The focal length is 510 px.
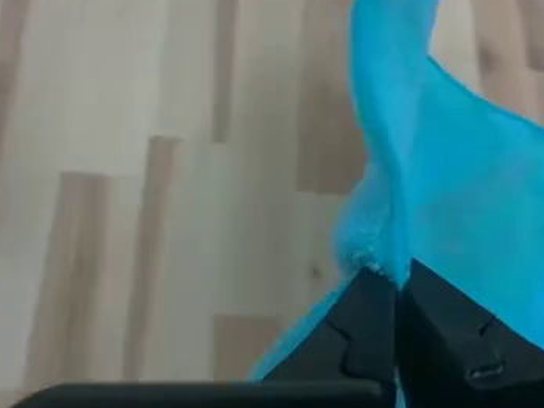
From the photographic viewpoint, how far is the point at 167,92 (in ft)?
1.023

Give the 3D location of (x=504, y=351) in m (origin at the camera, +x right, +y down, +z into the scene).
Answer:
(0.030, 0.019, 0.062)

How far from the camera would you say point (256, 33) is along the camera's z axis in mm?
333

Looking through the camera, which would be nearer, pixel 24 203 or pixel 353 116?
pixel 24 203

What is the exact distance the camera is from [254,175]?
0.306 meters

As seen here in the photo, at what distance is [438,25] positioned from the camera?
0.360 metres

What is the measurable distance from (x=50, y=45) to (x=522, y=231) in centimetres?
31.6

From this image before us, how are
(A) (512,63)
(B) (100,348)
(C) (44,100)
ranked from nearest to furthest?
(B) (100,348), (C) (44,100), (A) (512,63)

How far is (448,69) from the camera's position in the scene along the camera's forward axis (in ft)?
1.150

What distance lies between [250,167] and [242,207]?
2.6 cm

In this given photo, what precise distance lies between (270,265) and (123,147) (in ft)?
0.350

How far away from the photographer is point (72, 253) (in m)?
0.279

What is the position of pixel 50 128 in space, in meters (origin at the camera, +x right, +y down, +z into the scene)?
(-0.120, -0.042, 0.295)

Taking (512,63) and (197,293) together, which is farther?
(512,63)

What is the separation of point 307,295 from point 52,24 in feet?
0.717

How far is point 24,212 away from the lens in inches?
11.07

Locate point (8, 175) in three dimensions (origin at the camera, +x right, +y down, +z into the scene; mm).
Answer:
(-137, -16, 285)

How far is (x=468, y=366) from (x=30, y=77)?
0.994 ft

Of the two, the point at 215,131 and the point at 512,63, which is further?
the point at 512,63

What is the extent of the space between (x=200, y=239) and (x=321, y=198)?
76 mm

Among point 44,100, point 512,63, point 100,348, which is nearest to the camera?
point 100,348

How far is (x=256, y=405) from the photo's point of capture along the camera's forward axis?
0.035 metres

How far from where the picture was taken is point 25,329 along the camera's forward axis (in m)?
0.266
